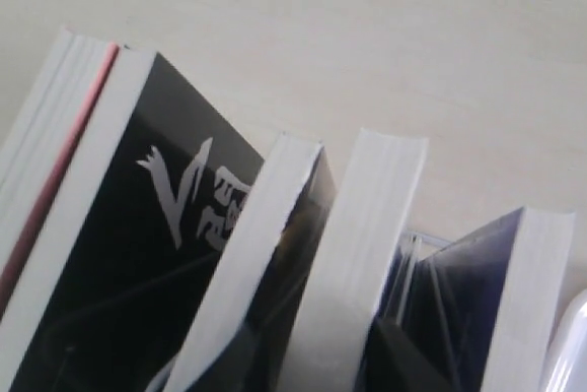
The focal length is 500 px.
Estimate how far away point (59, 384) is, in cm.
13.9
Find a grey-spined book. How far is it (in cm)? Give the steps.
Position in the image: (375, 213)
Opposite edges: (301, 301), (370, 322)
Apparent size = sqrt((370 - 301)**2 + (322 - 301)**2) = 72 px
Actual size ~ 1.6 cm
Distance from the camera = focal length * actual size / apparent size = 500 * 1.6 / 72 = 11.1 cm
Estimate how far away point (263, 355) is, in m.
0.103
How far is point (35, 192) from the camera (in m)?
0.126
